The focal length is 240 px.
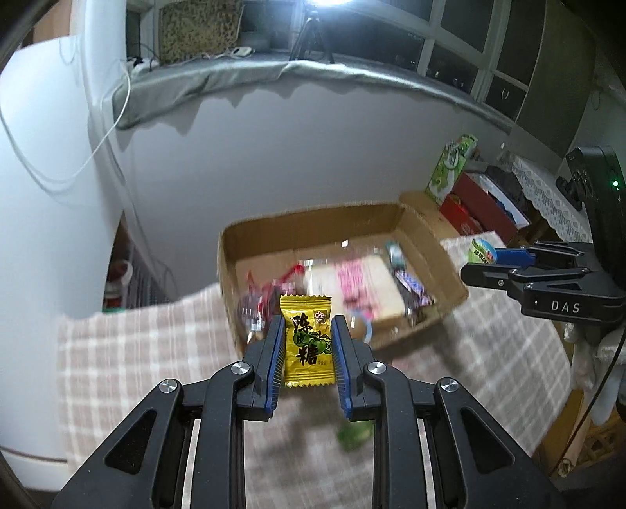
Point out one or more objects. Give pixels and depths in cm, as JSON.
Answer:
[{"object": "yellow candy packet", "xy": [308, 345], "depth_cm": 11.7}, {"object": "grey-draped sill", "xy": [243, 78], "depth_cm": 40.3}]

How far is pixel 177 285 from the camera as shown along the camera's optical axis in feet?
2.831

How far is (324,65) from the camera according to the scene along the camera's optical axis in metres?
0.445

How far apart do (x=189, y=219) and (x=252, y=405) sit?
70.8 centimetres

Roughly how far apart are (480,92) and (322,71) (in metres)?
1.910

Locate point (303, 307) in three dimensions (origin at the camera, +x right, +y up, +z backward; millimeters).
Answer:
(-3, -25, -123)

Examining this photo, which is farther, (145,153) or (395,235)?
(145,153)

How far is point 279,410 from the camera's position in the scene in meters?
0.203

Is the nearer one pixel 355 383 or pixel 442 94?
pixel 355 383

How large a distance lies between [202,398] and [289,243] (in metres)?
0.254

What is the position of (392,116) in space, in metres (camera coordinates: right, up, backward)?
(0.251, 0.431, -0.599)

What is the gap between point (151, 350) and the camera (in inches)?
8.49

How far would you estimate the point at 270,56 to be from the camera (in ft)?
1.767

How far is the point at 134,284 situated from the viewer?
58.9cm

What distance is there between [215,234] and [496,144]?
1.314 m

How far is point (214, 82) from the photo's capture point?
1.272 feet

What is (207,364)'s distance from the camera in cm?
22.0

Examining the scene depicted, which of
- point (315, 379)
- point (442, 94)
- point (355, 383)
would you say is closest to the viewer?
point (355, 383)
